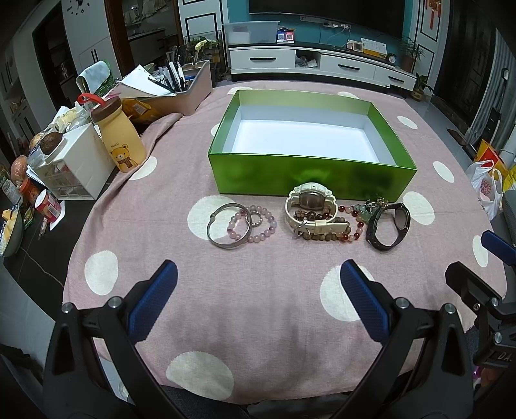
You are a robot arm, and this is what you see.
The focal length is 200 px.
### Who is nearer to the camera, the green box or the yellow bear bottle?
green box

### Work out how far the cream watch is from the camera's viewpoint. I need it in mm. No need to be exact. Digits only.
239

### How wide must the gripper open to fit around the cream watch (mm)? No need to be exact. Digits only.
67

